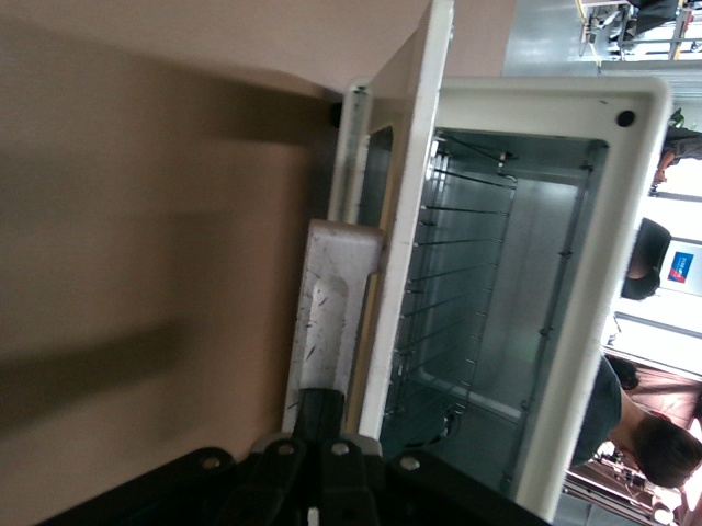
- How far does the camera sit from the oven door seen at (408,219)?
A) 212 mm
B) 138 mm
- B
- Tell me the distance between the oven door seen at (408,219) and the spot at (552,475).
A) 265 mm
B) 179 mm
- B
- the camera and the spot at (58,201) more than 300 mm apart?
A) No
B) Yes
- A
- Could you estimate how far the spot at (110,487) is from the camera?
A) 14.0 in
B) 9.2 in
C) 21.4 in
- B
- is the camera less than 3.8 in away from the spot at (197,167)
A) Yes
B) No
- B
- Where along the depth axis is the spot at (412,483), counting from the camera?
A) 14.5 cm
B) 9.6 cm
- B
